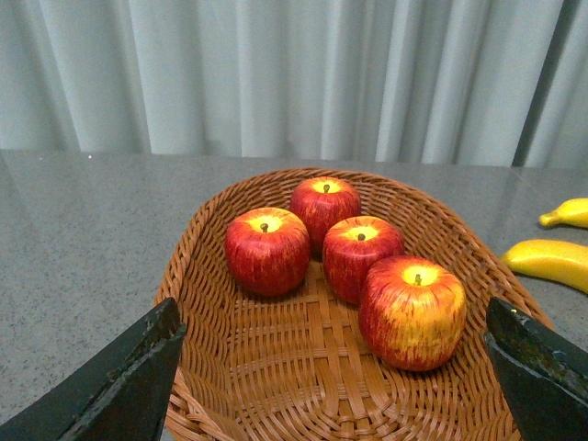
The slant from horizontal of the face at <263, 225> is 7°.
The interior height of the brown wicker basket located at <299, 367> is 5.9 centimetres.
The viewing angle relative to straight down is 61°.
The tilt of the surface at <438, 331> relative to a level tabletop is 80°.
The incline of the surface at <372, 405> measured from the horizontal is 4°.
